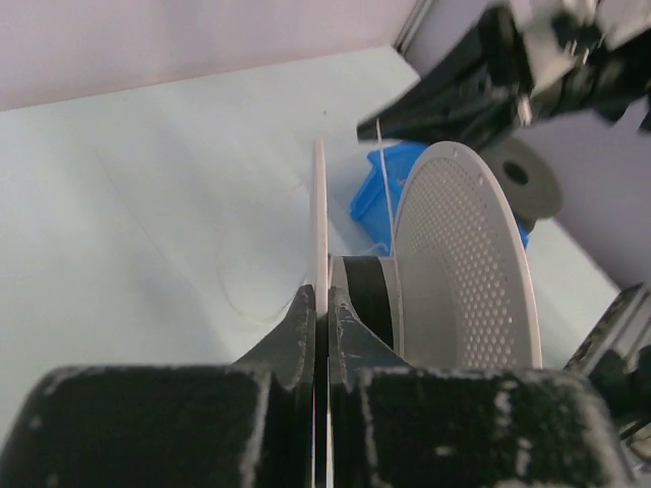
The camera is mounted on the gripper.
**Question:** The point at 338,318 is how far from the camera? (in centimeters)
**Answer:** about 10.7 cm

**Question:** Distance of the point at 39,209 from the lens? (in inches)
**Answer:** about 17.7 in

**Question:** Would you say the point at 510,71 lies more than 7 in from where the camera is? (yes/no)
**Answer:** yes

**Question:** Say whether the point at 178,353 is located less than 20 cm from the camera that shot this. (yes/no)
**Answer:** no

